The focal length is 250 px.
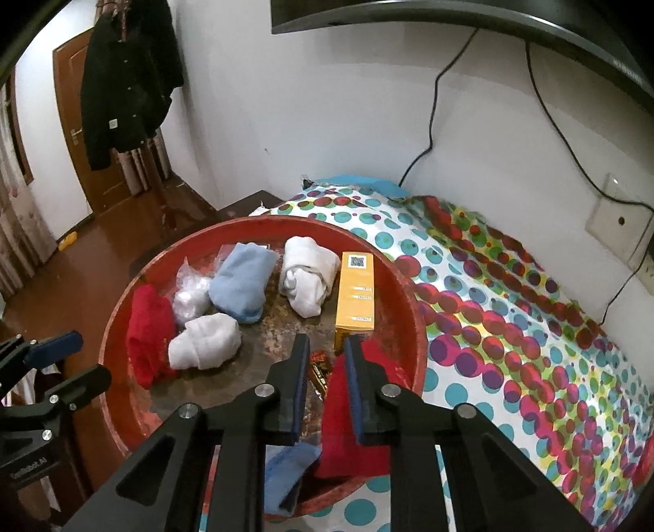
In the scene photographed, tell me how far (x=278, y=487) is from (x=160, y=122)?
4.864 feet

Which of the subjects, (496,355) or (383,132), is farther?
(383,132)

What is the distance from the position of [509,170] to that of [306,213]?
0.972 ft

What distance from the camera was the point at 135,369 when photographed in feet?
0.54

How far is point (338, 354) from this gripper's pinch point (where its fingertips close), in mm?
97

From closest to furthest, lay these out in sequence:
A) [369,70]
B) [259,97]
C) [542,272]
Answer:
1. [542,272]
2. [369,70]
3. [259,97]

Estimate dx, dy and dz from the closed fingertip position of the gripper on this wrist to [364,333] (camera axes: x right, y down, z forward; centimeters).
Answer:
(2.9, 0.7, 6.2)

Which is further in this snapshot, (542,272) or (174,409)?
(542,272)

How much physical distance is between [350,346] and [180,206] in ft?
6.28

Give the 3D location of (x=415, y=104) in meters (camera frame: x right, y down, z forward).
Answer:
(0.132, -0.256, 0.293)

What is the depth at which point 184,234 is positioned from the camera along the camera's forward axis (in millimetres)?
619

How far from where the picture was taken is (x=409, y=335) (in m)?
0.21

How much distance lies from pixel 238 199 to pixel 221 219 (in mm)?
413

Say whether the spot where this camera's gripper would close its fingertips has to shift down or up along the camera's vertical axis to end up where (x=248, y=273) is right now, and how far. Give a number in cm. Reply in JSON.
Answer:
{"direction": "up", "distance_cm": 4.0}

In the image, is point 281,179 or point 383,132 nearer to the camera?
point 383,132

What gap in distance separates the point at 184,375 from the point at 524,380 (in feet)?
1.15

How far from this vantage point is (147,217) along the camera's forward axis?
167.8cm

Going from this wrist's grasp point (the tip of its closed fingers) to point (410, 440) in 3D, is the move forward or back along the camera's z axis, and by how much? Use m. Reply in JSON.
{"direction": "back", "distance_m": 0.075}

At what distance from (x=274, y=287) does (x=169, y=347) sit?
5.39 inches

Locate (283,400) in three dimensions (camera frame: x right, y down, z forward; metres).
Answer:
(-0.014, 0.041, 0.076)

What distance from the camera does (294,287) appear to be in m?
0.24

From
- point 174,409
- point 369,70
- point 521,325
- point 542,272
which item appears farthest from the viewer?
point 369,70

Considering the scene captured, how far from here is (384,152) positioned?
386mm

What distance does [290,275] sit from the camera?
24.1 centimetres

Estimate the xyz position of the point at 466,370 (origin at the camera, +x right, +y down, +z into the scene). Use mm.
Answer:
(138, 92, 206)

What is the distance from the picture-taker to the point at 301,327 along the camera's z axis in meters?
0.25

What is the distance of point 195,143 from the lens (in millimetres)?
1130
